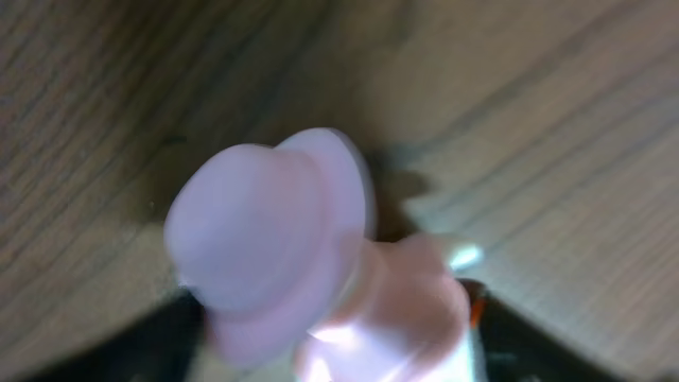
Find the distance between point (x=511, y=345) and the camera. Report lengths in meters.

0.073m

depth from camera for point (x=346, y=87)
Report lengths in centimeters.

12.0cm

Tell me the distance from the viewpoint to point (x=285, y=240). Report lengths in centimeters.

9.7cm

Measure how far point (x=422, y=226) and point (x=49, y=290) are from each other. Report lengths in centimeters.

14.3cm

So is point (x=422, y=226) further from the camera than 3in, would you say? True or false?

True

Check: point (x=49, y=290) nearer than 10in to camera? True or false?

True

